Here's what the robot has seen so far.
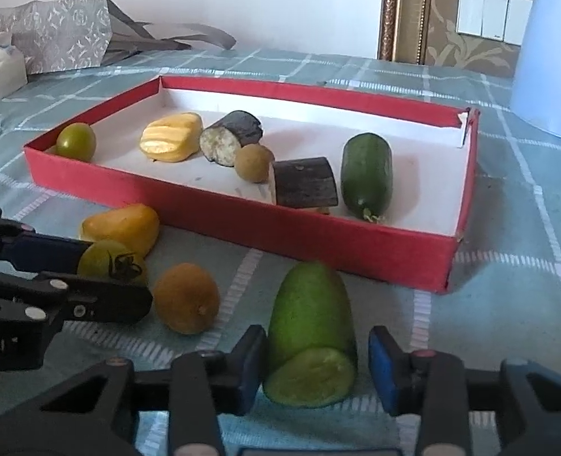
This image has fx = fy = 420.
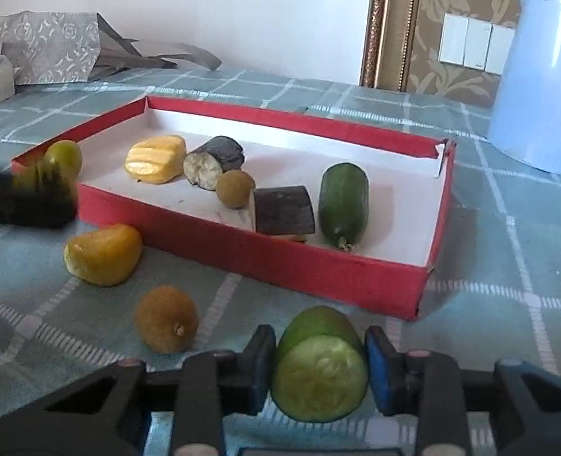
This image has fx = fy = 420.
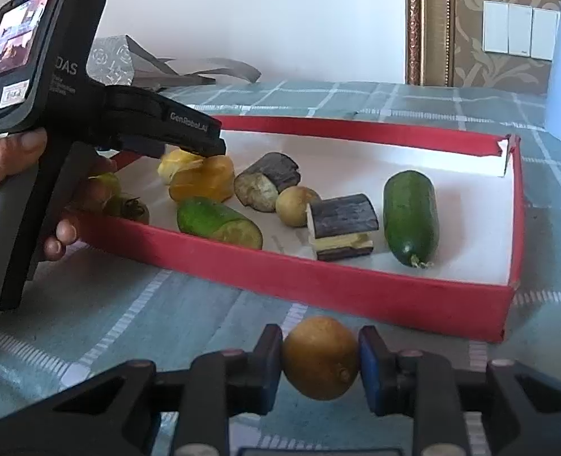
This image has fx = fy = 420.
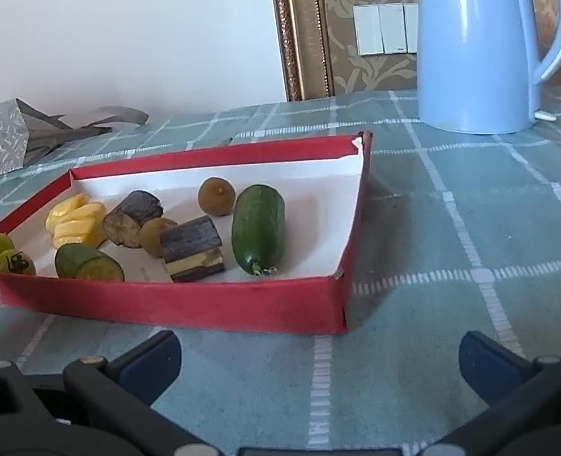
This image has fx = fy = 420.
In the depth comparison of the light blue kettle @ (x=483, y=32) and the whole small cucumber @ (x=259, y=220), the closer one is the whole small cucumber.
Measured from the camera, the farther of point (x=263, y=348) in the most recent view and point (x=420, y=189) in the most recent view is point (x=420, y=189) in the most recent view.
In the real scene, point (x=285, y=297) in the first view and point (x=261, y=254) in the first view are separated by 8 cm, point to point.
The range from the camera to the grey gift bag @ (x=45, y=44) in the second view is 59 cm.
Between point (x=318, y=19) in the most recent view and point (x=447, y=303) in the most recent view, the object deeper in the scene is point (x=318, y=19) in the most recent view.
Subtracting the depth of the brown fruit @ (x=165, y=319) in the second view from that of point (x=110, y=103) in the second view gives 35 cm.
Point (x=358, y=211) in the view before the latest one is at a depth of 23 cm.
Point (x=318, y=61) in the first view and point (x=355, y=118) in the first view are 30 cm apart.
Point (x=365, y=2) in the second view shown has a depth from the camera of 72 cm.
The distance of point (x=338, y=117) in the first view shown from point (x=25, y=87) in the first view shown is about 54 cm.
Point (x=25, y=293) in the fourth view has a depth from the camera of 24 cm.
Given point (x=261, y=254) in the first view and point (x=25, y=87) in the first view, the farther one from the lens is point (x=25, y=87) in the first view.
